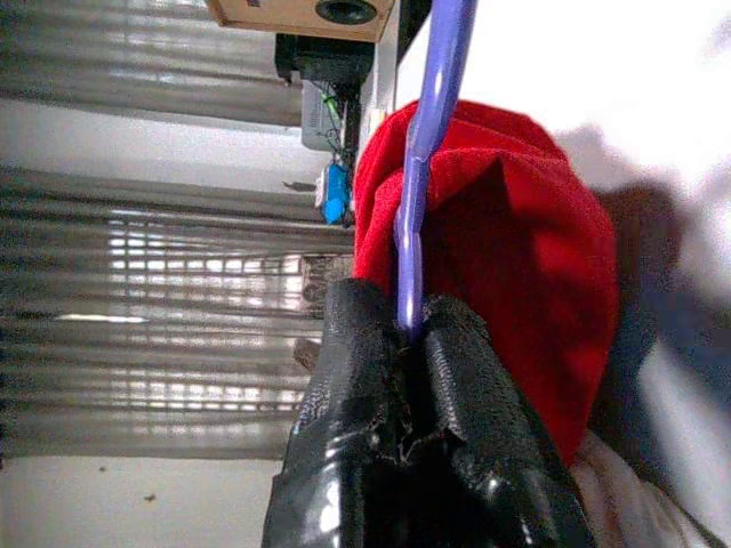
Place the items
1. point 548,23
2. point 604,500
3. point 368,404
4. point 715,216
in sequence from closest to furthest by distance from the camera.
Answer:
point 368,404, point 715,216, point 604,500, point 548,23

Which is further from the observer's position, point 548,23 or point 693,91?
point 548,23

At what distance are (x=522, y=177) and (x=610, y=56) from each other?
3.34 inches

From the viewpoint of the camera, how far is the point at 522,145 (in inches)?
5.81

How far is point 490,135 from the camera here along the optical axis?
0.14 m

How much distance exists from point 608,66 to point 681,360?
0.11 metres

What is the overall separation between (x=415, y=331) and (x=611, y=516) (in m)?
0.13

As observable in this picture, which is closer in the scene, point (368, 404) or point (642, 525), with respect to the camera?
point (368, 404)

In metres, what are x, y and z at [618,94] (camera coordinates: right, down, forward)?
(0.095, -0.067, 0.169)

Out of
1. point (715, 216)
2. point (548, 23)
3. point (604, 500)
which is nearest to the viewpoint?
point (715, 216)

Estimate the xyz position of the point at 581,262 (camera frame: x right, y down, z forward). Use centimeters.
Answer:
(6.9, -0.3, 14.4)

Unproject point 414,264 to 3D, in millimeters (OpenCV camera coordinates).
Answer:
(10, -2, 88)

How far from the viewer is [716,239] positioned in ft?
0.41

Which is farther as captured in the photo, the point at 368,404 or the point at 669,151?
the point at 669,151

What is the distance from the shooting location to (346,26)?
88.4cm

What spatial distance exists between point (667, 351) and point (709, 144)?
0.06 meters

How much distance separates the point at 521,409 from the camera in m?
0.06

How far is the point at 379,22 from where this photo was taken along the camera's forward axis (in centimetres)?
83.9

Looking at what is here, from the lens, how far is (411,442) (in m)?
0.06

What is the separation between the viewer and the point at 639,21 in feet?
0.53

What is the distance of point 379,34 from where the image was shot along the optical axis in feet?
2.88

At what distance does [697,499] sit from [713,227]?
3.07 inches
